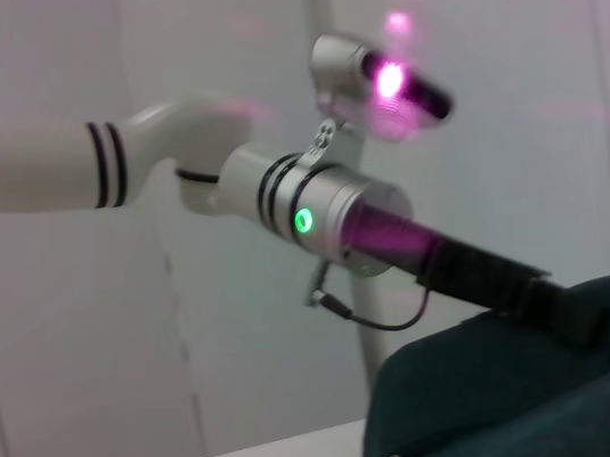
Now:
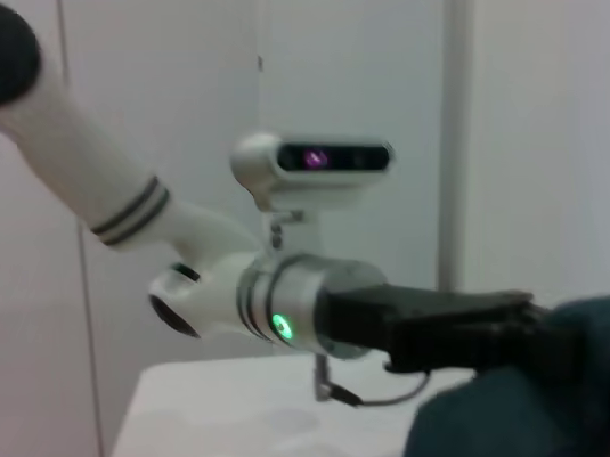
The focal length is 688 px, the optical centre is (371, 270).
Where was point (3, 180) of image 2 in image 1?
out of view
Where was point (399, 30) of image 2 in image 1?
[285, 117]
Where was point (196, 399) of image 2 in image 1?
out of view
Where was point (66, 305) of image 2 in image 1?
out of view
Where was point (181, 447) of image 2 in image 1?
out of view
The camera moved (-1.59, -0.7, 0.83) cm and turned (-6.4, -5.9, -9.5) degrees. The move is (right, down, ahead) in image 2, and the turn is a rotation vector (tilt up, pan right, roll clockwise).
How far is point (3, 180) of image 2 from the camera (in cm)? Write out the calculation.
In image 1: out of view, so can't triangulate
Depth by eye: about 108.3 cm
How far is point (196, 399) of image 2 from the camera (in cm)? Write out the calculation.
In image 1: out of view, so can't triangulate
Depth by eye: about 64.3 cm
